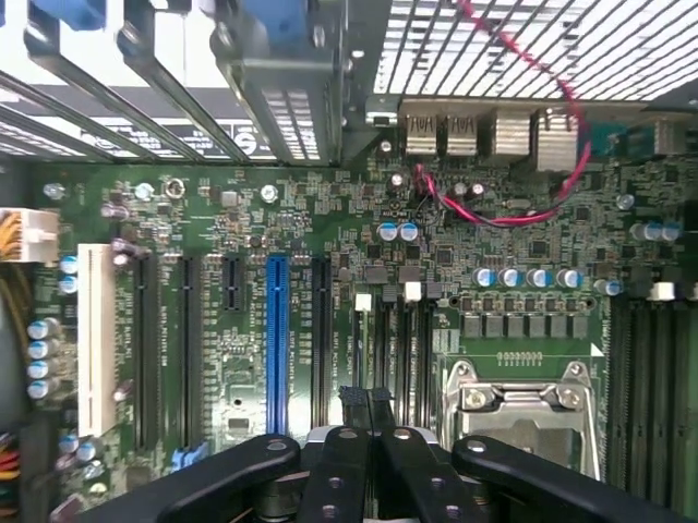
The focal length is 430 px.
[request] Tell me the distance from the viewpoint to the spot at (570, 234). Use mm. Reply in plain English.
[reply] In camera coordinates, the spot at (570, 234) has a depth of 206 millimeters.
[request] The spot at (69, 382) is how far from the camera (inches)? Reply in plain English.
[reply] From where the picture was taken, the spot at (69, 382) is about 7.9 inches away.
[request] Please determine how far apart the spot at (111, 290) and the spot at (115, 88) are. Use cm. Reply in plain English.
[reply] The Euclidean distance from the spot at (111, 290) to the spot at (115, 88) measures 11.3 centimeters.
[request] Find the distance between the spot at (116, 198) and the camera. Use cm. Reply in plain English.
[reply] The spot at (116, 198) is at a depth of 20.0 centimeters.
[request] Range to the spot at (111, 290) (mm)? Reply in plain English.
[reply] Along the camera's viewing axis, the spot at (111, 290) is 197 millimeters out.
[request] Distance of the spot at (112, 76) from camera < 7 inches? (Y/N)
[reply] Y.
